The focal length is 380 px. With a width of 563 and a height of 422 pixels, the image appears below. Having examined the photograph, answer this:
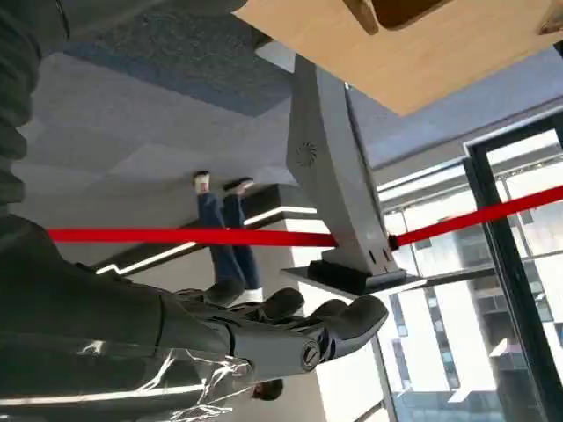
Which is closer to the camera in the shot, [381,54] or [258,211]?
[381,54]

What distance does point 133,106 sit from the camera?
1.812 metres

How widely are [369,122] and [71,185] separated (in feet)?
6.607

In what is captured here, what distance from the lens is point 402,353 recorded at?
11.988 ft

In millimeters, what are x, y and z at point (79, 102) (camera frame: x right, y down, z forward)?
(-910, -490, 1711)

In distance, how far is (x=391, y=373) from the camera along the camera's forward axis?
3687 millimetres

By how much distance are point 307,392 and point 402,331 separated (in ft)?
4.181

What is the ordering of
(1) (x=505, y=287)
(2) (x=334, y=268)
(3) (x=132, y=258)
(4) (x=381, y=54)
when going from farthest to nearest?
(3) (x=132, y=258), (1) (x=505, y=287), (2) (x=334, y=268), (4) (x=381, y=54)

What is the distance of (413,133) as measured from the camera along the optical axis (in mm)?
2732

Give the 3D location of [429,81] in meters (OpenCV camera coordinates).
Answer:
(0.209, -0.183, 0.536)

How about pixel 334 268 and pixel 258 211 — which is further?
pixel 258 211

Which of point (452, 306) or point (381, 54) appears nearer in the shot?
point (381, 54)

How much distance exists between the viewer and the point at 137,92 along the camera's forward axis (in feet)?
5.592

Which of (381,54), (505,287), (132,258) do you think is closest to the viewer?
(381,54)

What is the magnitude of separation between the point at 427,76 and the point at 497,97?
7.414ft

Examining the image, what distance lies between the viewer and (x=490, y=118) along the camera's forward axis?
2701mm

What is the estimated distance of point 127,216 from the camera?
3.438m

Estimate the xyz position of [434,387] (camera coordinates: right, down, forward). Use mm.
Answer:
(1404, 1623, 3463)

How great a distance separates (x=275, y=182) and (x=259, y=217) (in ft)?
1.098

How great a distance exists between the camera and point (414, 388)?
11.647 feet

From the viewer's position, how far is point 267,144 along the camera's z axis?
245.9 cm

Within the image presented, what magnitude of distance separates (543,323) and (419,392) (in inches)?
49.91

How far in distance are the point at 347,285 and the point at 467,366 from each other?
9.430ft
